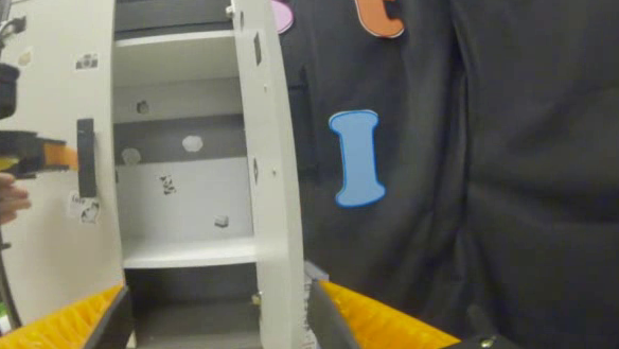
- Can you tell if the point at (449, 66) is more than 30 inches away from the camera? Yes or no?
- No.
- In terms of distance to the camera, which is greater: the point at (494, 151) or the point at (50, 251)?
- The point at (494, 151).
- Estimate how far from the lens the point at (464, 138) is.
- About 16.3 inches.
